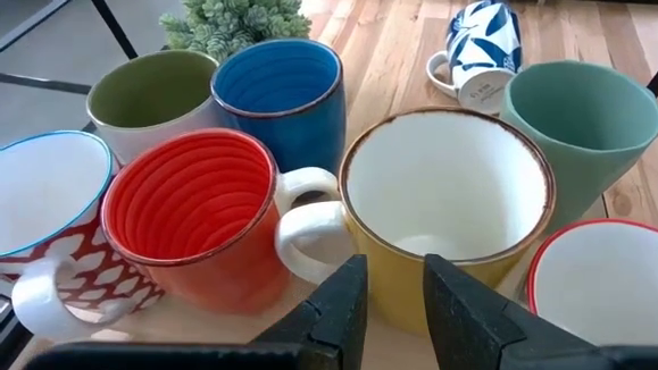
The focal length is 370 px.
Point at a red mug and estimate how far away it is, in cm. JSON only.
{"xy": [200, 196], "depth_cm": 22.6}
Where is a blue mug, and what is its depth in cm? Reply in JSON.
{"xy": [278, 94], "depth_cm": 27.7}
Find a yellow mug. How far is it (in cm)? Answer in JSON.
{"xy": [448, 185], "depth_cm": 20.5}
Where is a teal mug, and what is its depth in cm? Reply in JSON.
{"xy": [576, 106], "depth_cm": 25.6}
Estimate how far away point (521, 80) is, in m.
0.242
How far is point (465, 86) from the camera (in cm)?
39.1
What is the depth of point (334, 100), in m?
0.235
